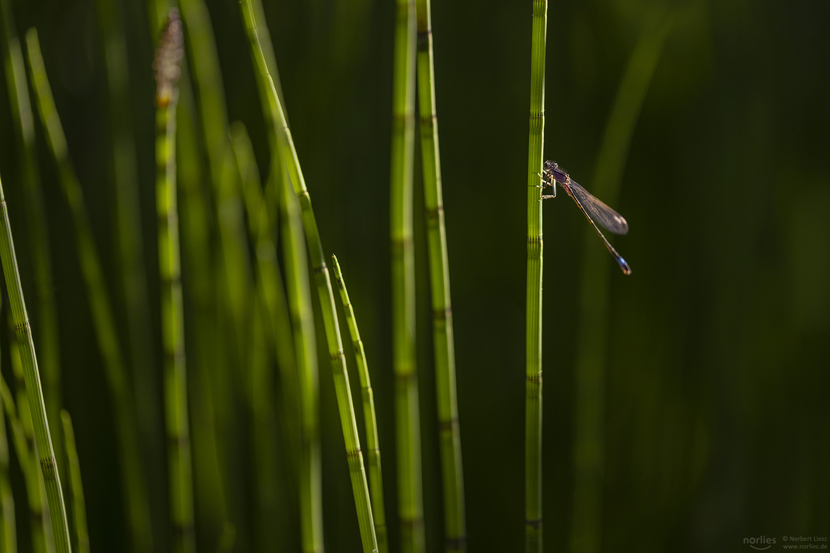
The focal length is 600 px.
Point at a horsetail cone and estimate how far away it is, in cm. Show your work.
Position in the image: (168, 59)
Edges: (163, 107), (174, 7)
Size in the image = sqrt((174 - 163)^2 + (107 - 7)^2) = 101 px
True size ≈ 2.4 cm
Distance = focal length * true size / size in the image = 600 * 2.4 / 101 = 14.3 cm
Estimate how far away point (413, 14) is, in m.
0.15
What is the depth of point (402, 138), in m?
0.15
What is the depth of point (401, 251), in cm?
16.0
